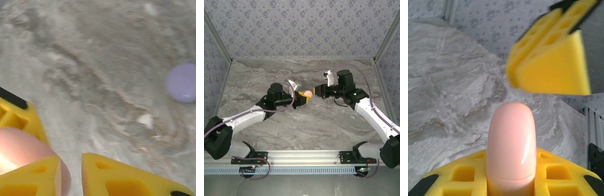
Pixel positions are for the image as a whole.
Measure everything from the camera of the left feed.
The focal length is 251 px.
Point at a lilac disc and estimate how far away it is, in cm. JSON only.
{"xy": [187, 81], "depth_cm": 29.8}
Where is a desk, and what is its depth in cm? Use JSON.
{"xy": [119, 13], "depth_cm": 43.3}
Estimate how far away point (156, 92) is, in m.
0.338
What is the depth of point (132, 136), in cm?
33.3
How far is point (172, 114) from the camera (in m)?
0.314
